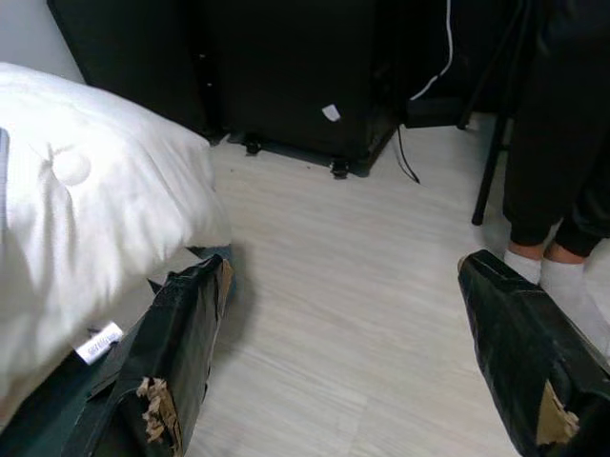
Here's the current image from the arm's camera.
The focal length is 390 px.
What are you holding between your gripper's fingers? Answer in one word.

Nothing

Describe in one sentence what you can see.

A room with a pale wood-look floor, a white padded item on the left, large black furniture at the back, and a person in dark trousers and white socks on the right.

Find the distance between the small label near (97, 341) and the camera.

Its depth is about 346 mm.

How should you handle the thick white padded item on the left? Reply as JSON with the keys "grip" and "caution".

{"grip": "pinch a fold of the fabric at its edge", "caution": "pull slowly, as it is soft and bulky and may sag or snag"}

